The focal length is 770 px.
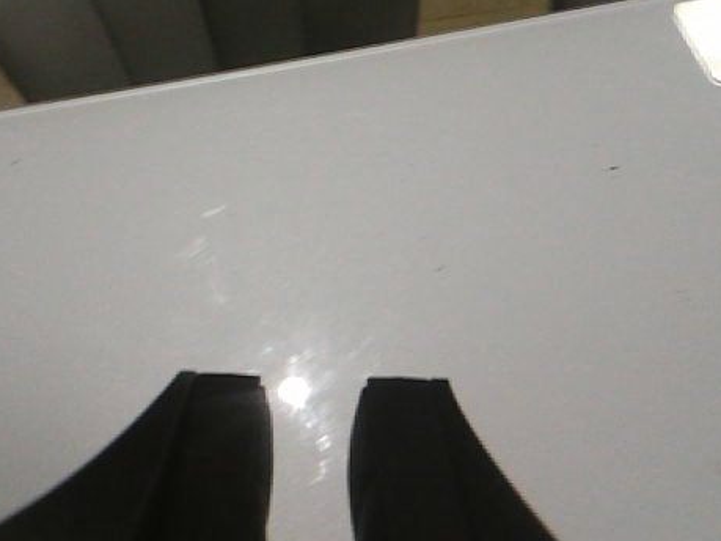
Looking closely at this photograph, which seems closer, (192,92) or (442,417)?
(442,417)

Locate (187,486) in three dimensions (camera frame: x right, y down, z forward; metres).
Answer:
(-0.020, 0.025, 0.090)

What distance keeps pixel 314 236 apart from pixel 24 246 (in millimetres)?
236

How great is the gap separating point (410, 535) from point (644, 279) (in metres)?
0.511

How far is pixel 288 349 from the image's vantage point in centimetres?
54.1

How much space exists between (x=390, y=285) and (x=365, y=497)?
0.474 m

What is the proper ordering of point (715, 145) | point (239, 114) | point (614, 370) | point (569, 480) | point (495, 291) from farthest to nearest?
point (239, 114) > point (715, 145) > point (495, 291) > point (614, 370) > point (569, 480)

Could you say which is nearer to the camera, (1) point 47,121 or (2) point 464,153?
(2) point 464,153

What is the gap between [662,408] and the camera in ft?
1.646

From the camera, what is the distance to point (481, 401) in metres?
0.511

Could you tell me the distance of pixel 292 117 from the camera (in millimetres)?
667

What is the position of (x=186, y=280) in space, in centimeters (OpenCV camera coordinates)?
(-13.3, 0.8, 57.9)

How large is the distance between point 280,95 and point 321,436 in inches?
12.68

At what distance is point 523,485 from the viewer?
1.574 feet

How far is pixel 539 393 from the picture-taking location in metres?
0.512

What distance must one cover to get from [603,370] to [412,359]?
0.124m

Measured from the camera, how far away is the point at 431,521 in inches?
3.34

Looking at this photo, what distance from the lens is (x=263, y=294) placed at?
0.568 metres

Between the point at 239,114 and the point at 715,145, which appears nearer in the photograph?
the point at 715,145

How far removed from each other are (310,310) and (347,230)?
76mm

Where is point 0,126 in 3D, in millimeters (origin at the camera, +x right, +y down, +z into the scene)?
(-326, -130, 682)

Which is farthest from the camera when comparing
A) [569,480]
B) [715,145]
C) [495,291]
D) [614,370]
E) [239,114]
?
[239,114]

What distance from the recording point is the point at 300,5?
36.22 inches
